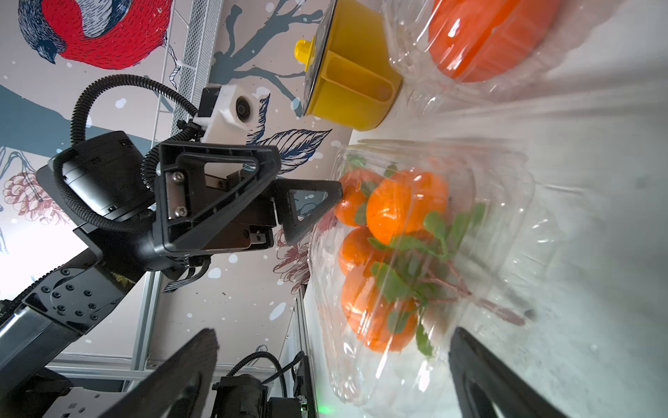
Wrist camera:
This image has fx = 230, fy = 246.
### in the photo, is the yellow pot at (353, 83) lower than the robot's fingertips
no

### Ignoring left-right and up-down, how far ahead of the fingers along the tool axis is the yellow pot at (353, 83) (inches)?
10.3 in

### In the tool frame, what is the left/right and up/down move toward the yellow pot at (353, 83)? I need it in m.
0.024 m right, then 0.085 m up

